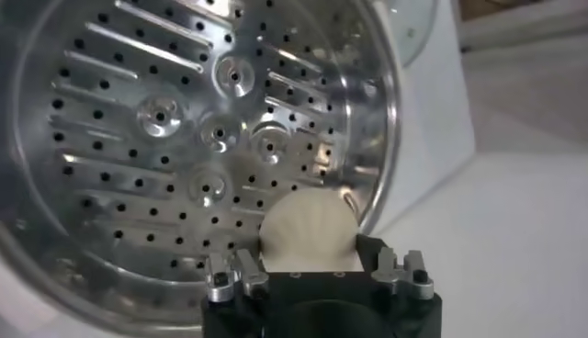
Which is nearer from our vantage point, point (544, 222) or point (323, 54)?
point (323, 54)

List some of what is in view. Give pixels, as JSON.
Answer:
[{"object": "baozi", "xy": [308, 234]}]

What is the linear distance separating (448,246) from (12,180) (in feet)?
1.878

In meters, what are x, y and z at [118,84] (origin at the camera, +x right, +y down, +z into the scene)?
(-0.135, -0.068, 0.228)

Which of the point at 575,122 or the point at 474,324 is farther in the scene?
the point at 575,122

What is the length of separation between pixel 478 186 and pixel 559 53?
80.2cm

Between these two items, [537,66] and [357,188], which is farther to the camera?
[537,66]

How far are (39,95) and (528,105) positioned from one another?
1023 millimetres

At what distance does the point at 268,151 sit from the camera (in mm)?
298

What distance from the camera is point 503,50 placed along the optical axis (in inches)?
48.67

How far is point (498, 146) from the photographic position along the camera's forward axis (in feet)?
2.330

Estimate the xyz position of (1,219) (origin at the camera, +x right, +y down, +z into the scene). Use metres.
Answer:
(-0.166, 0.025, 0.169)

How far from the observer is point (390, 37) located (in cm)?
25.4

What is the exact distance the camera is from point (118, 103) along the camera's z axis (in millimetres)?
230

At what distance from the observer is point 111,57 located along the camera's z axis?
22.3cm

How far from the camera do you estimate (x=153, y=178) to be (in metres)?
0.253

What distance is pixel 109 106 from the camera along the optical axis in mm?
228

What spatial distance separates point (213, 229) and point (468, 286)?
0.394 meters
